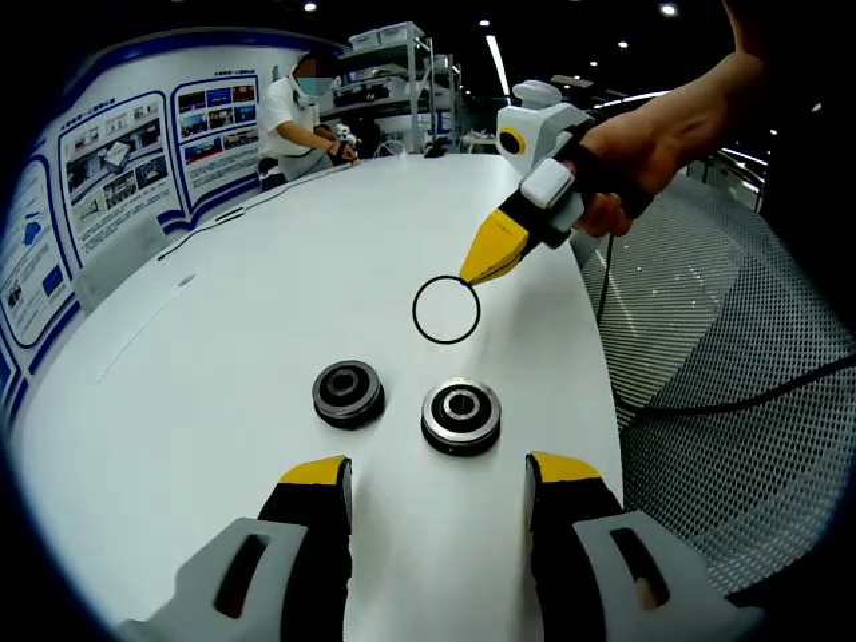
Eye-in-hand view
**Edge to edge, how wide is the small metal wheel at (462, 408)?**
40 mm

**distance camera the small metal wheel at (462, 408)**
145 mm

